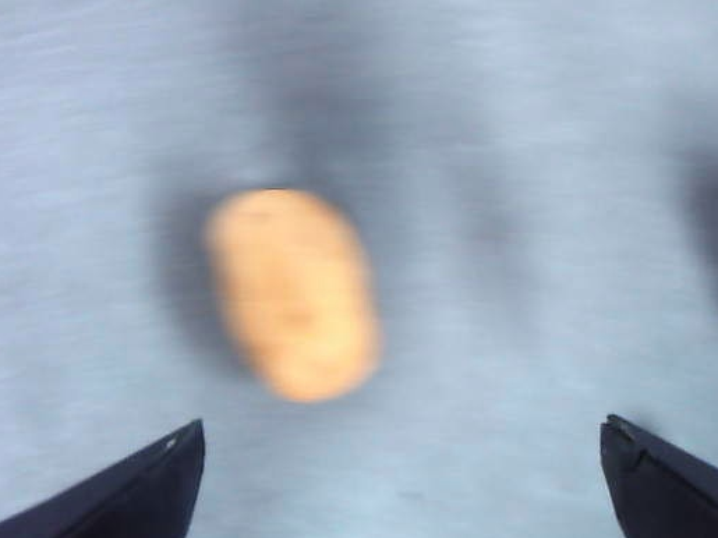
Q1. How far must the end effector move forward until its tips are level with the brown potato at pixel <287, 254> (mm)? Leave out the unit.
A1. 135

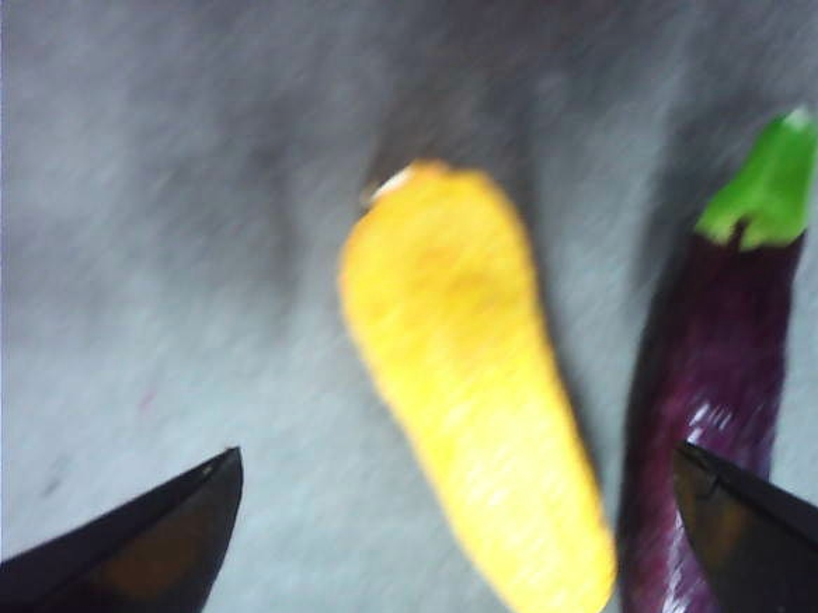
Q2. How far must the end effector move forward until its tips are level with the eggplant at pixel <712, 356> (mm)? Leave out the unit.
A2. 42

